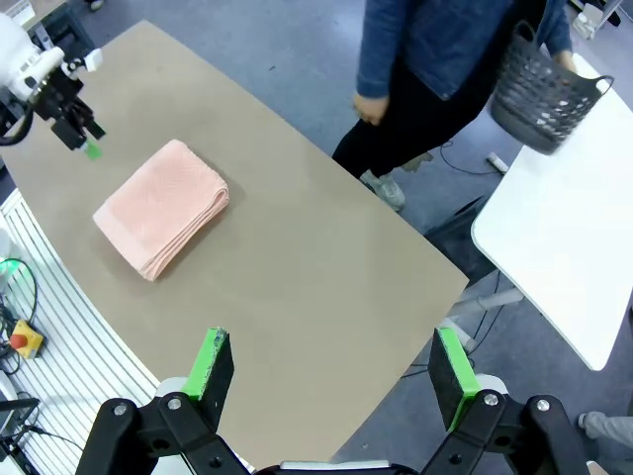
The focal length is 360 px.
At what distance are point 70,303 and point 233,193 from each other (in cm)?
53.2

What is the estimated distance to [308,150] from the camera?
79.8 centimetres

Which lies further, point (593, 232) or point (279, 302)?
point (593, 232)

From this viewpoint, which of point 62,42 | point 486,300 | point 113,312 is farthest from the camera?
point 62,42

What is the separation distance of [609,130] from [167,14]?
8.746ft

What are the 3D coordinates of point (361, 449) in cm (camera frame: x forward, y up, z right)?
(148.2, -96.2, 20.5)

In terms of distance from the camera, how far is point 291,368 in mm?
664

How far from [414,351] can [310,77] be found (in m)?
1.722

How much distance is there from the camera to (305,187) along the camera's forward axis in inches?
30.37

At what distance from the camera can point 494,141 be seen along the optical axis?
2031 millimetres

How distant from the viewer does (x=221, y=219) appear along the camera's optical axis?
731 mm

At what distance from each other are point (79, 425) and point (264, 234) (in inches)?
27.31

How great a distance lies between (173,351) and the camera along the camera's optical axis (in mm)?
645

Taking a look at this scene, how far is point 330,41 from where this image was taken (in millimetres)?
2035

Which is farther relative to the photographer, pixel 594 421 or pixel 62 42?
pixel 62 42

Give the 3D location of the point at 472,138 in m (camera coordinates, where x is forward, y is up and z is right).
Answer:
(2.013, 0.655, 0.955)

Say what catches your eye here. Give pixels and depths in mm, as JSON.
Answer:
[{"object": "towel", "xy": [160, 208], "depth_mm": 663}]

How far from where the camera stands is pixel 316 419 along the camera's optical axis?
642 millimetres
